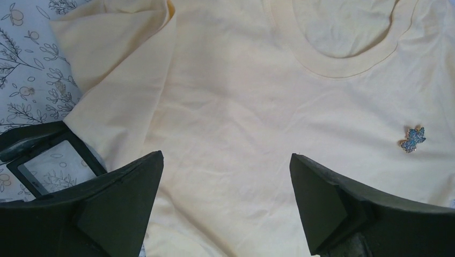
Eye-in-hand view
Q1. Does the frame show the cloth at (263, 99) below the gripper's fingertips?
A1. No.

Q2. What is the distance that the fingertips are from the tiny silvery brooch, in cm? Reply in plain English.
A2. The Euclidean distance from the gripper fingertips to the tiny silvery brooch is 32.7 centimetres.

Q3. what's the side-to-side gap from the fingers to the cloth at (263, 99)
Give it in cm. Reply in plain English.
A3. Compared with the fingertips, the cloth at (263, 99) sits off to the side by 4.3 centimetres right.

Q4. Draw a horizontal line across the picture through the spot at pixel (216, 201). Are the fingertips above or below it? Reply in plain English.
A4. The fingertips appear above the spot at pixel (216, 201) in the picture.

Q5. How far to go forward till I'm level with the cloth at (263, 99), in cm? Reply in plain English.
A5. The remaining forward travel before the fingers are even with the cloth at (263, 99) is 12.3 centimetres.

